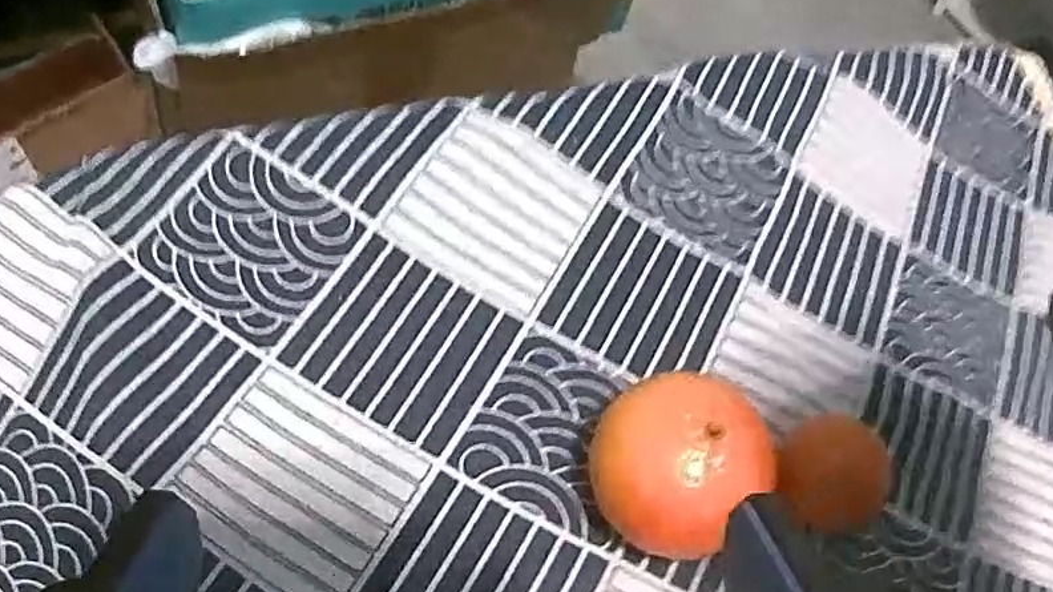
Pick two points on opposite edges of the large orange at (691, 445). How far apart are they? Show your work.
Physical size: about 6.4 cm
Endpoints: (616, 530), (740, 391)
Apparent size = sqrt((740 - 616)^2 + (530 - 391)^2) = 186 px
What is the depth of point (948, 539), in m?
0.294
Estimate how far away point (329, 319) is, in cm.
31.5
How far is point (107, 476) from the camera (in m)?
0.250
